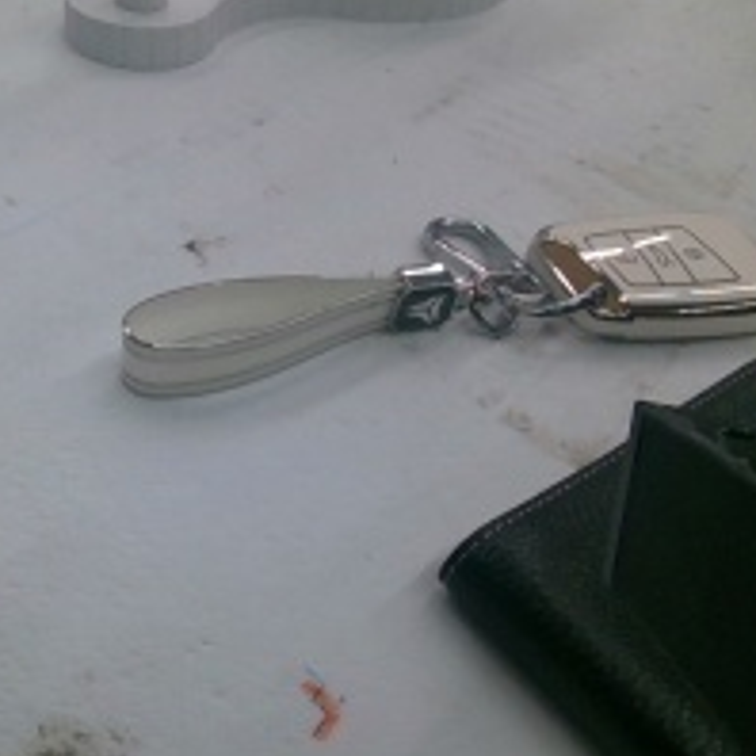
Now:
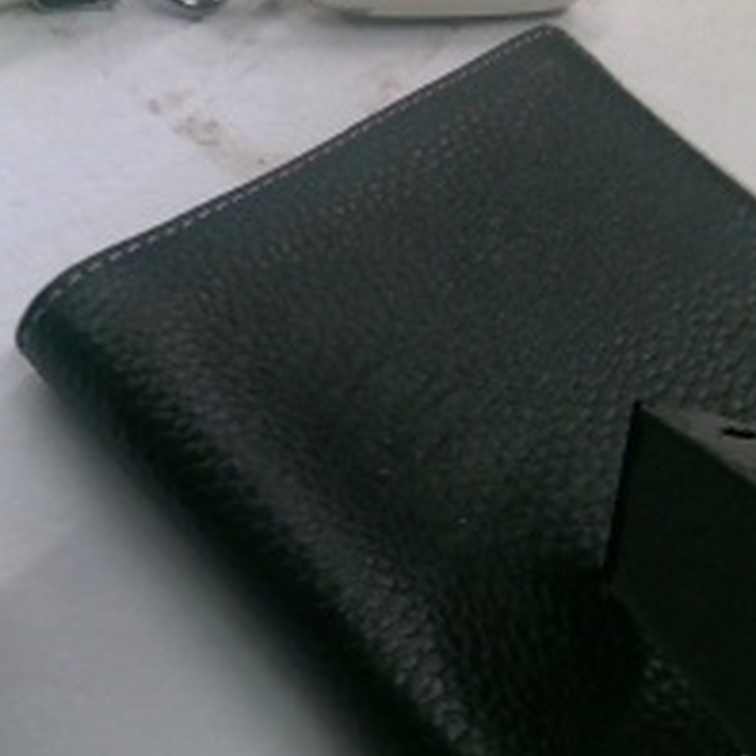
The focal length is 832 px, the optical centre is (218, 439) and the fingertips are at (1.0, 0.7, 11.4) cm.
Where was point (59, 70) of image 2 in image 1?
[413, 376]
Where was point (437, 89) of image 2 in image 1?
[698, 403]
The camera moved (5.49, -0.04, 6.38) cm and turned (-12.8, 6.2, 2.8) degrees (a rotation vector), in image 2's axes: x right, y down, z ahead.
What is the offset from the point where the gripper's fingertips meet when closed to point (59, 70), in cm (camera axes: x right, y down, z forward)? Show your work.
In image 1: (413, 376)
Lens distortion: small
With the camera's turn undone = (413, 376) rotated by (12.8, -6.2, -2.8) degrees = (318, 178)
Parallax in x = 318 - 59 = 259 px
Pixels from centre = 318 - 218 = 100 px
Depth = (focal length · move right - pixels from centre · move ahead) / parallax = (832 · 5.49 - 100 · 6.38) / 259 = (4567.68 - 638) / 259 = 3929.68 / 259 = 15.2 cm
Right of the camera = (x - centre x) · depth / focal length = (59 - 218) · 15.2 / 832 = -2.9 cm
Down from the camera = (y - centre y) · depth / focal length = (70 - 439) · 15.2 / 832 = -6.7 cm
Offset = (right, down, depth) - fingertips = (-2.9, -6.7, 15.2) - (1.0, 0.7, 11.4) = (-3.9, -7.4, 3.8) cm
Between the fingers? no
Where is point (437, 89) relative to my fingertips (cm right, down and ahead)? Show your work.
In image 1: (698, 403)
Lens distortion: small
With the camera's turn undone = (698, 403) rotated by (12.8, -6.2, -2.8) degrees = (593, 198)
Parallax in x = 593 - 437 = 156 px
Pixels from centre = 593 - 218 = 375 px
Depth = (focal length · move right - pixels from centre · move ahead) / parallax = (832 · 5.49 - 375 · 6.38) / 156 = (4567.68 - 2392.5) / 156 = 2175.18 / 156 = 13.9 cm
Right of the camera = (x - centre x) · depth / focal length = (437 - 218) · 13.9 / 832 = 3.7 cm
Down from the camera = (y - centre y) · depth / focal length = (89 - 439) · 13.9 / 832 = -5.8 cm
Offset = (right, down, depth) - fingertips = (3.7, -5.8, 13.9) - (1.0, 0.7, 11.4) = (2.7, -6.5, 2.5) cm
Between the fingers? no
